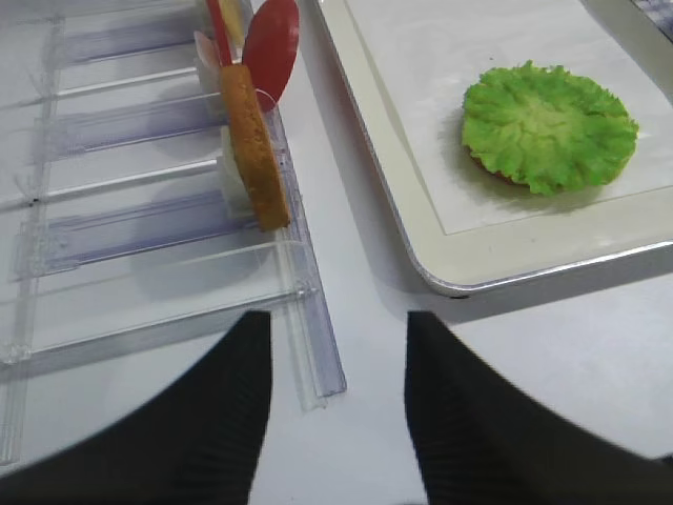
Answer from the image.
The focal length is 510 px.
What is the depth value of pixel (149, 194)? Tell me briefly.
It's roughly 38.2cm from the lens.
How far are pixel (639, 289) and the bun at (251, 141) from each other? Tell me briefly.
I'd say 26.3cm.
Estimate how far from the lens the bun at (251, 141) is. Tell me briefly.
That's 27.5cm.
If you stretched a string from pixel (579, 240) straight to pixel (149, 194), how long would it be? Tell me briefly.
Around 30.5cm, point to point.
